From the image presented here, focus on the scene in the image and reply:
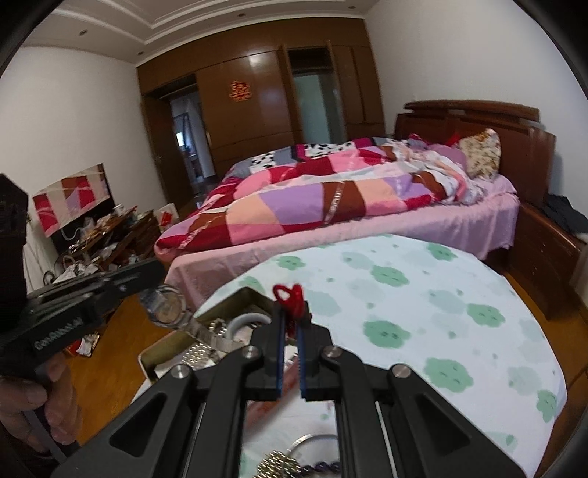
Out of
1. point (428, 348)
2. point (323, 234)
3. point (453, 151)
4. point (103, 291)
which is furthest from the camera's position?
point (453, 151)

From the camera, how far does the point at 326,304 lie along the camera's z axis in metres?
0.34

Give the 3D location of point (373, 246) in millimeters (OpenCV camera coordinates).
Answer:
(176, -9, 434)

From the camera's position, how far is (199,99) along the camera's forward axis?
134.97 inches

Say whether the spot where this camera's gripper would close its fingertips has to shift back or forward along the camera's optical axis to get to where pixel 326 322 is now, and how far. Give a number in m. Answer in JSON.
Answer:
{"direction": "forward", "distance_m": 0.182}

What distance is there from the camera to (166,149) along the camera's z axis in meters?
3.05

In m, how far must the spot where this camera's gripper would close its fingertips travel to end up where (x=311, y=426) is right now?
0.16

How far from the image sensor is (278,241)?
0.85m

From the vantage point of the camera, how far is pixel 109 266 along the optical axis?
1396mm

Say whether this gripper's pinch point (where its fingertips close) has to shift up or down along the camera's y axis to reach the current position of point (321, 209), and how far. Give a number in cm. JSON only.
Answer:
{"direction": "up", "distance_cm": 20.2}

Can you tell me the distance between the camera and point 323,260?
1.426 feet

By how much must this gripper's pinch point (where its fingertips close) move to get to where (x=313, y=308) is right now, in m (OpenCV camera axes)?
(0.039, 0.052, 0.211)

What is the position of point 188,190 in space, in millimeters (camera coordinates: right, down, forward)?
(-1837, -1131, 3804)

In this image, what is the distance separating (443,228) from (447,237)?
51 millimetres

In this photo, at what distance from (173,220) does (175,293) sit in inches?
120.60

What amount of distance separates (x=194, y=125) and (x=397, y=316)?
4.90 meters

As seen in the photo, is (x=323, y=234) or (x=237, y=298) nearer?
(x=237, y=298)

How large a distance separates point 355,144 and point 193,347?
2125 millimetres

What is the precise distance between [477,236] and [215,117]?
3284 mm

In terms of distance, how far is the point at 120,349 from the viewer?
40.94 inches

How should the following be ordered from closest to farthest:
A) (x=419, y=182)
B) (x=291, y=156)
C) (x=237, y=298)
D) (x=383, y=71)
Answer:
(x=237, y=298), (x=419, y=182), (x=291, y=156), (x=383, y=71)

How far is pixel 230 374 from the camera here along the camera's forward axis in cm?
6.5

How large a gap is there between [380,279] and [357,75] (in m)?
3.44

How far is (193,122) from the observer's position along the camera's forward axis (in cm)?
377.3

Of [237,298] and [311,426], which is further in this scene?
[237,298]

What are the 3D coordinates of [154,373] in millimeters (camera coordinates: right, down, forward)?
(-185, 169, 238)

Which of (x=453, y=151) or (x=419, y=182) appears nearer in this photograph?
(x=419, y=182)
